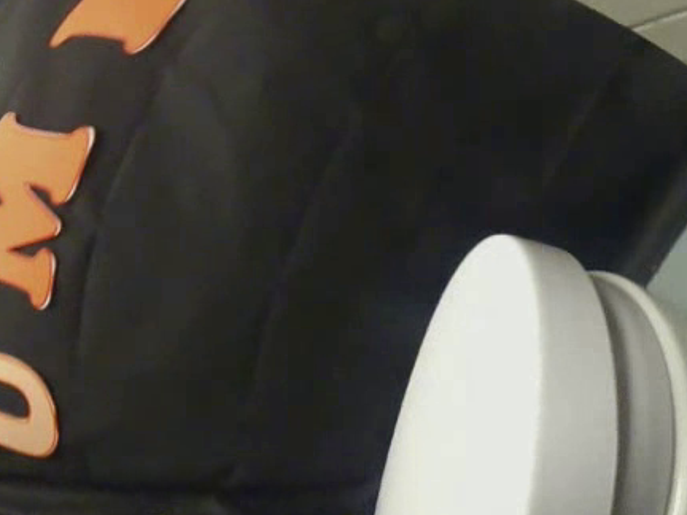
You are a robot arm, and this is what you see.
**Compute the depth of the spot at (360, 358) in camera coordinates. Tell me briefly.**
Seen from the camera, the spot at (360, 358) lies at a depth of 101.0cm.

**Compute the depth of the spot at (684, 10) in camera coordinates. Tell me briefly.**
Seen from the camera, the spot at (684, 10) lies at a depth of 21.2cm.

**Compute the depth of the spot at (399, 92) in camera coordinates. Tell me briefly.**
Seen from the camera, the spot at (399, 92) lies at a depth of 87.2cm.

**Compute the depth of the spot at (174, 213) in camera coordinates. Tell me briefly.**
Seen from the camera, the spot at (174, 213) lies at a depth of 95.3cm.

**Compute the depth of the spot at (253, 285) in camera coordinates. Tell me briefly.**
Seen from the camera, the spot at (253, 285) lies at a depth of 97.9cm.

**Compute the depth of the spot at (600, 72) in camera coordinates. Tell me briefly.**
Seen from the camera, the spot at (600, 72) lies at a depth of 81.6cm.

